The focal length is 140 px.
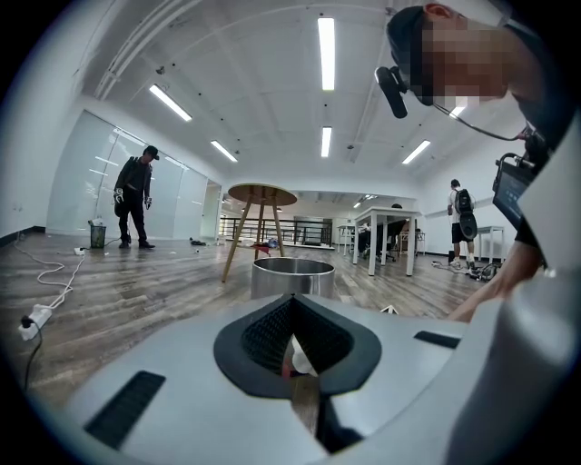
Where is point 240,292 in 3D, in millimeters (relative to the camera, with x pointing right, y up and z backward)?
(-315, -391, -783)

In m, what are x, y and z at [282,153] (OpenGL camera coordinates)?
(-0.315, 3.030, -5.021)

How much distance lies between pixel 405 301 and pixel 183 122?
18.961ft

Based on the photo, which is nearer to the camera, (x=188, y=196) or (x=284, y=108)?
(x=284, y=108)

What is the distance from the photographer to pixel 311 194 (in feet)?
18.66

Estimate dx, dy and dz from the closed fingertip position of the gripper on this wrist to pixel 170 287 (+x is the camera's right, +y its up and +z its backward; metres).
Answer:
(-0.736, -0.293, -0.525)

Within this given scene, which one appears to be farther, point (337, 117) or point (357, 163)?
point (357, 163)

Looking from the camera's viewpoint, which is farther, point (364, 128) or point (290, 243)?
point (290, 243)

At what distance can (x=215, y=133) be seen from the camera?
11.812 ft

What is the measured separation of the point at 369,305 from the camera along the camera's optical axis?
67.5 cm

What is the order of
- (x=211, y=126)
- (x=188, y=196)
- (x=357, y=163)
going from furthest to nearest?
1. (x=357, y=163)
2. (x=188, y=196)
3. (x=211, y=126)

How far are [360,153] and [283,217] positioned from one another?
3.89m

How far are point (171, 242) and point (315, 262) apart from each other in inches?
153.08

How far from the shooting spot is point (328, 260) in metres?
2.37

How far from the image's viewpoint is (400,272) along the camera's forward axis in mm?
1436

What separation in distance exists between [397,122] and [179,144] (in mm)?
6142

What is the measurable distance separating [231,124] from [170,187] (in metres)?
2.65

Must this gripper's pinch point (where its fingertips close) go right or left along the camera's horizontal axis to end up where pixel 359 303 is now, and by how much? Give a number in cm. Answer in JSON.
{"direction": "right", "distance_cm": 39.4}

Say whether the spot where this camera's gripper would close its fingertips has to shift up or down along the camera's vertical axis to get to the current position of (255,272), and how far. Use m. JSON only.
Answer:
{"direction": "down", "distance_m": 0.052}

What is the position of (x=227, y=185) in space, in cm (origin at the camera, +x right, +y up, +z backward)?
(-277.6, 195.8, -555.3)

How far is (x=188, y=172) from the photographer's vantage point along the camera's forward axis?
143.86 inches

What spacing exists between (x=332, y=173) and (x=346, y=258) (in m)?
3.46

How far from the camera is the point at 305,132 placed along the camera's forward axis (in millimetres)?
3739

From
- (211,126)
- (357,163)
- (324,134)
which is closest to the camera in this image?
(324,134)

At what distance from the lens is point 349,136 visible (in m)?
3.59

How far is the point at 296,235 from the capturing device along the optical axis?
509.1cm

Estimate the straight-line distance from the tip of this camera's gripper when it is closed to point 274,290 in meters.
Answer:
0.21
